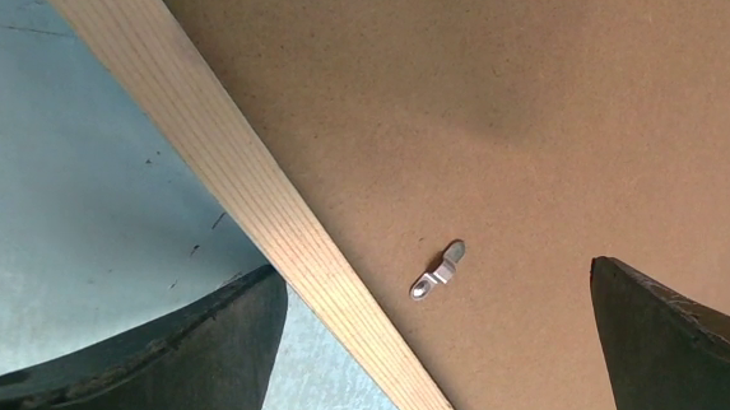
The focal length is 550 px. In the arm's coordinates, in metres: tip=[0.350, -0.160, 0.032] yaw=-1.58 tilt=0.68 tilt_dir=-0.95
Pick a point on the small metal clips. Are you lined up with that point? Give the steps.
Small metal clips: pixel (441, 271)
Where the gripper would land if it went straight down: (394, 237)
Gap right in the picture: about 0.016 m
Gap up in the picture: about -0.019 m
Picture right, in the arm's axes = (cos(yaw), sin(yaw)) = (cos(-1.58), sin(-1.58)) = (-0.009, -1.000)
Picture up, in the arm's axes = (-sin(yaw), cos(yaw)) = (1.000, -0.009)
Move = gap right * picture right + gap up * picture up = 0.016 * (-0.009, -1.000) + (-0.019) * (1.000, -0.009) = (-0.019, -0.016) m
New position = tip + move = (0.350, -0.160) + (-0.019, -0.016) = (0.331, -0.176) m
Distance to move = sqrt((-0.019)^2 + (-0.016)^2) = 0.025 m
Lined up (within 0.02 m)? 0.025 >= 0.02, so no
